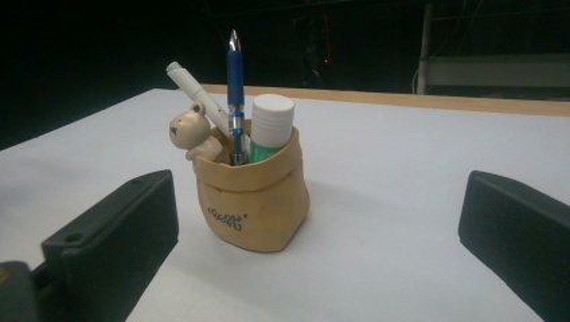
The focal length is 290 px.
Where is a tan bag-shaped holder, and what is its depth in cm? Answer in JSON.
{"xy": [252, 195], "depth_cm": 18.4}
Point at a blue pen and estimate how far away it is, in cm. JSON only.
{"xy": [234, 58], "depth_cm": 20.9}
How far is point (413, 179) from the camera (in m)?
0.260
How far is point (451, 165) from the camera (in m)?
0.269
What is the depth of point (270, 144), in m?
0.180
